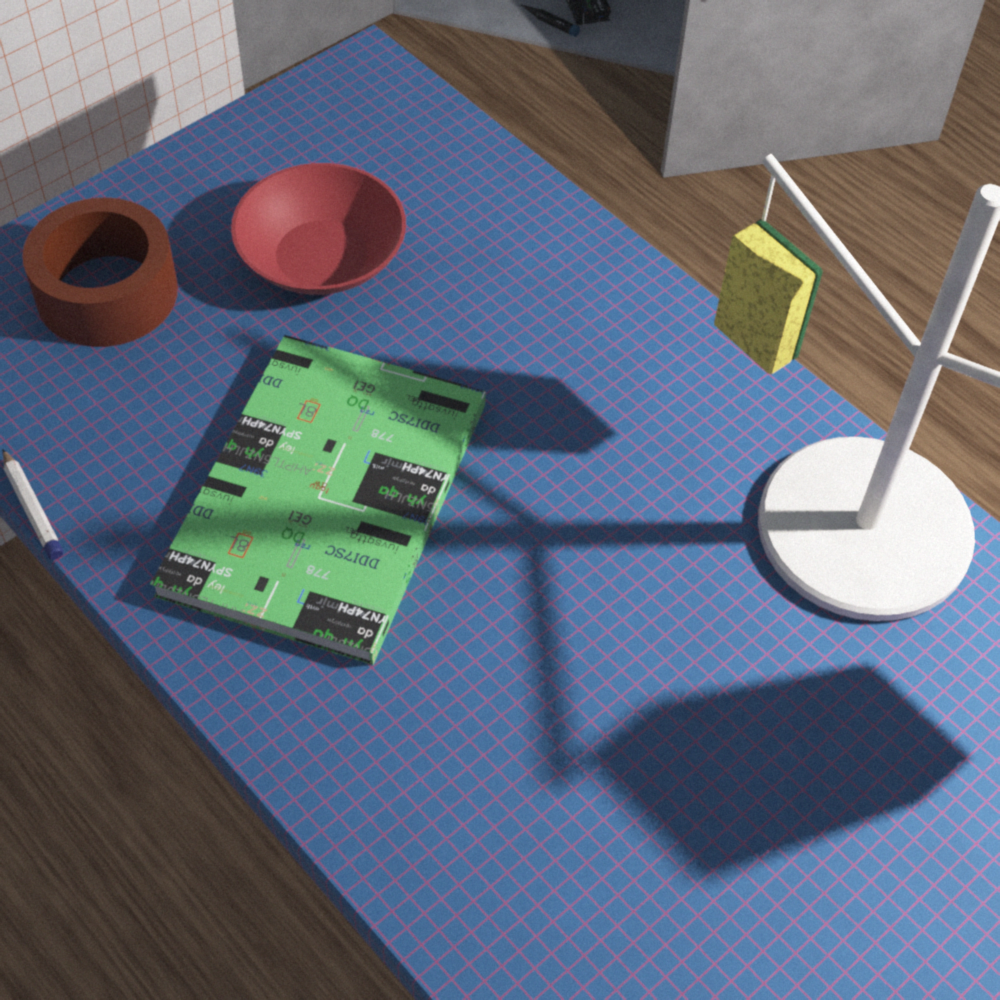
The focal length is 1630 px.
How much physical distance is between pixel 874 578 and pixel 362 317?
422 mm

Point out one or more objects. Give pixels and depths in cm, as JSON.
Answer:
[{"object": "sponge", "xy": [766, 296], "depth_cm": 102.3}, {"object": "bowl", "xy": [319, 227], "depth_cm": 126.3}]

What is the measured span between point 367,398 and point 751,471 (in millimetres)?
276

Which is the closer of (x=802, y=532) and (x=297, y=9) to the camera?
(x=802, y=532)

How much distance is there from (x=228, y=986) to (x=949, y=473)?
105.7 centimetres

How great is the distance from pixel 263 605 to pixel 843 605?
0.38 metres

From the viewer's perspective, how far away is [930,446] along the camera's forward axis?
2.05 meters

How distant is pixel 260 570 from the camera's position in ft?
3.51

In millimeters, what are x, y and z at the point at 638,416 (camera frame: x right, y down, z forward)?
(100, -60, 1171)

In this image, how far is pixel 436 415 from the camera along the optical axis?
3.759 feet

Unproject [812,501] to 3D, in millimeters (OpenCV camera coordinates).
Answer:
(214, 1, 1116)

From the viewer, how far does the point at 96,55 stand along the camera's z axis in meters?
1.54

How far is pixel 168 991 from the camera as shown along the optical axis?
5.356 feet

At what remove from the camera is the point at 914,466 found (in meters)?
1.14

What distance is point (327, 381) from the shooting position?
116.1cm

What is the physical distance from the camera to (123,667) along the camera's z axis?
6.034ft

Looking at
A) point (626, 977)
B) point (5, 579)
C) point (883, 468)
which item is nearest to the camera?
point (626, 977)

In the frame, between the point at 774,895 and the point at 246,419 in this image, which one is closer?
the point at 774,895
